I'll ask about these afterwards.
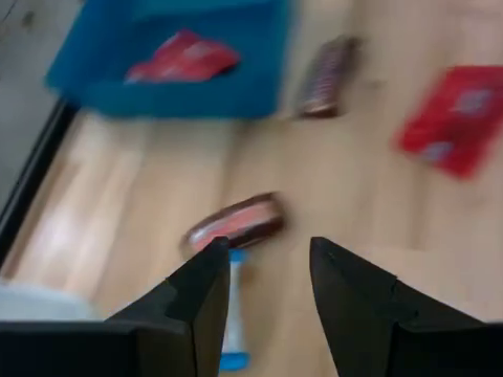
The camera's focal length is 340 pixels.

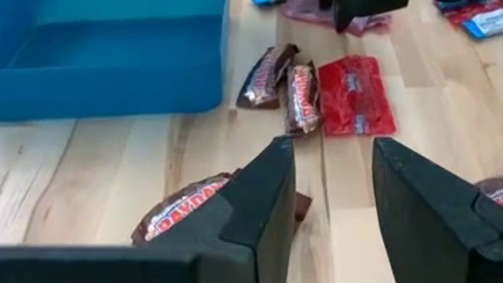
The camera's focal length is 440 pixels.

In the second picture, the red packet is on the right.
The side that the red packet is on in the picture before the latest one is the right.
